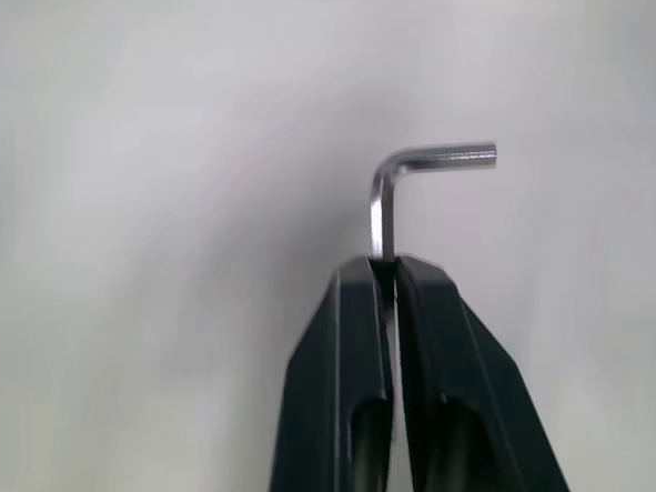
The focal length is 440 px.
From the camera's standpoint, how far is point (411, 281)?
7.8 cm

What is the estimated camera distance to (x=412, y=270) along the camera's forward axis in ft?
0.27

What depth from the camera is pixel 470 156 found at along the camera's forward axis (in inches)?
3.98

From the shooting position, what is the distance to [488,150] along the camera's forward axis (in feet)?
0.35

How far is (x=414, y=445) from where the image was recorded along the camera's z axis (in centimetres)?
7.1

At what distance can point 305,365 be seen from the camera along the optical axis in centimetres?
6.6

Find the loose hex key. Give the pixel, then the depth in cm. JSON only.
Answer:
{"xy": [383, 209], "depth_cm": 9.5}

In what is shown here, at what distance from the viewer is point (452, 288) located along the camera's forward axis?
0.08 meters
